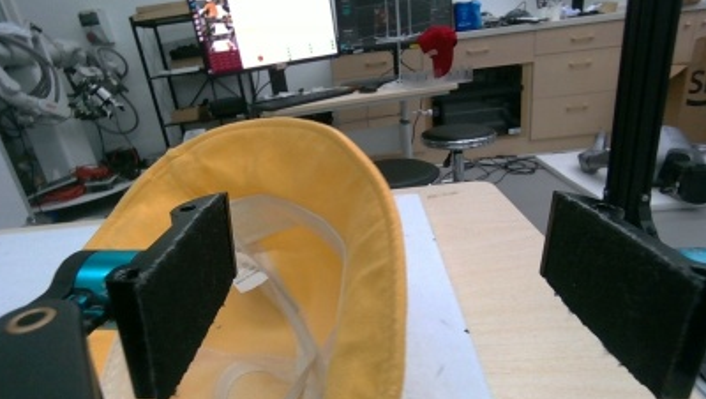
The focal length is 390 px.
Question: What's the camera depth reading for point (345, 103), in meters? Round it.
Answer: Point (345, 103) is at a depth of 1.5 m.

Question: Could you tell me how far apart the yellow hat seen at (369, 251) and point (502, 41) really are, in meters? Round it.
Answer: The segment joining the yellow hat seen at (369, 251) and point (502, 41) has a length of 2.8 m.

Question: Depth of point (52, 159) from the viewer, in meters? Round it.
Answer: Point (52, 159) has a depth from the camera of 2.6 m.

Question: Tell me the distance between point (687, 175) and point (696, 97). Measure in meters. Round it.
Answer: The 3D distance between point (687, 175) and point (696, 97) comes to 0.7 m.

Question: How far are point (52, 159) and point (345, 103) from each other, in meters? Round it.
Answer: In the real scene, point (52, 159) and point (345, 103) are separated by 2.4 m, point to point.

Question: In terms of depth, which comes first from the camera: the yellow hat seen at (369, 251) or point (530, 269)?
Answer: Measured from the camera, the closer of the yellow hat seen at (369, 251) and point (530, 269) is the yellow hat seen at (369, 251).

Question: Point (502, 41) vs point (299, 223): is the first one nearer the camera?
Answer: no

